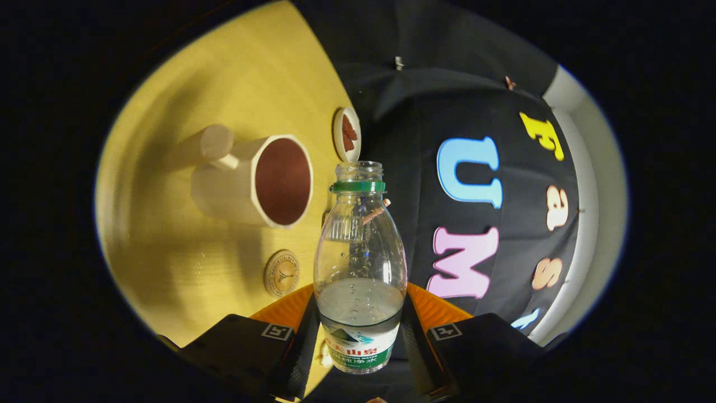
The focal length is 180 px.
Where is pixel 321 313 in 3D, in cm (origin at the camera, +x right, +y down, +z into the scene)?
(-2.7, 7.8, 9.9)

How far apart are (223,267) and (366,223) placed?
6.72 inches

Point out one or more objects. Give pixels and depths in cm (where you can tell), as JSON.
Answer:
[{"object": "coaster", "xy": [281, 272], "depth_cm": 23.3}, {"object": "bottle", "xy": [360, 268], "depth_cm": 9.5}, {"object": "cup", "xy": [263, 180]}, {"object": "table", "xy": [184, 268]}]

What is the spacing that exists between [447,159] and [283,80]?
627 millimetres

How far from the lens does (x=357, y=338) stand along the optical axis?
0.299 ft

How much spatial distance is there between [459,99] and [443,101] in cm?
9.5

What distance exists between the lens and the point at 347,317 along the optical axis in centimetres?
9.2

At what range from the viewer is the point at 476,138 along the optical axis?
0.618 m

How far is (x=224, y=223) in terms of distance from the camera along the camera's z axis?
0.158 metres

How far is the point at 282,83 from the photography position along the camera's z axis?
24.6cm

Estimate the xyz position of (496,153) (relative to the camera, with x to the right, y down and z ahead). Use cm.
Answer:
(56.9, -26.9, 59.5)

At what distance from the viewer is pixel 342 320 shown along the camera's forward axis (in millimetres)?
92

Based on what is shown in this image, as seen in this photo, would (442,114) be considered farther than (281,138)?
Yes

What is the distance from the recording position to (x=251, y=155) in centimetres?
8.4

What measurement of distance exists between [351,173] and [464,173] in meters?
0.667

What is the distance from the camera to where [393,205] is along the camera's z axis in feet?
2.188

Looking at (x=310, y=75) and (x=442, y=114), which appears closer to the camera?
(x=310, y=75)

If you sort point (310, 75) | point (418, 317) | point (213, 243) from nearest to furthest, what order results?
point (418, 317), point (213, 243), point (310, 75)
